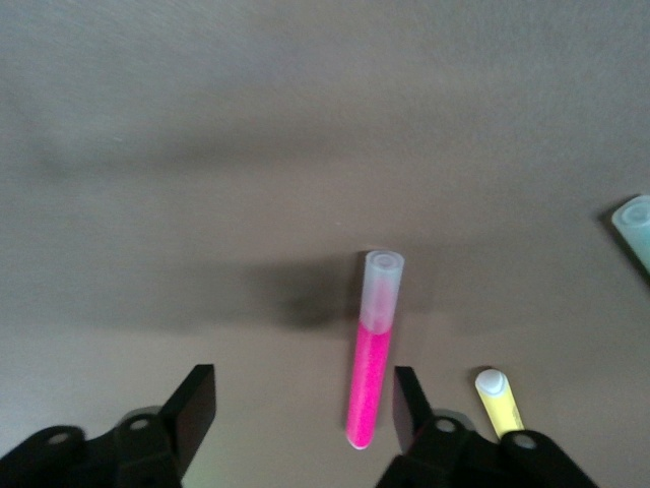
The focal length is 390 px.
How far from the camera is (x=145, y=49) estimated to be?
126mm

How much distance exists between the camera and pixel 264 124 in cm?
13.8

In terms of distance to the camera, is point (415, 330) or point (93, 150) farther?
point (415, 330)

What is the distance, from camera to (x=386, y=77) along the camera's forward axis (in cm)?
12.8

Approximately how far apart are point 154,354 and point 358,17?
0.184 m

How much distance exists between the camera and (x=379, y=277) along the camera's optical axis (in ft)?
0.539

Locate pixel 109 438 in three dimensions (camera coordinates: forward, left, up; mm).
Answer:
(112, 63, -55)

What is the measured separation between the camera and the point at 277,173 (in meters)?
0.148

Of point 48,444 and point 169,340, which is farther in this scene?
point 169,340

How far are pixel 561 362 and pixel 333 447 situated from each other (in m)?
0.143

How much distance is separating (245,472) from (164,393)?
90mm

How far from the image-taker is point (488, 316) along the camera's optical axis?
0.600 ft

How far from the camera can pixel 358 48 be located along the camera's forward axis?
0.404ft

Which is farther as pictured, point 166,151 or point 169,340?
point 169,340

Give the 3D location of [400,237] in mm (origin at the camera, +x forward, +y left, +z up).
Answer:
(161, -30, 4)

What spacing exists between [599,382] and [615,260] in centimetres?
8.0

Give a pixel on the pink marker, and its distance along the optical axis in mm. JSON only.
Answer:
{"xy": [372, 355], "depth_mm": 188}

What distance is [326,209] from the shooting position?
0.510 ft
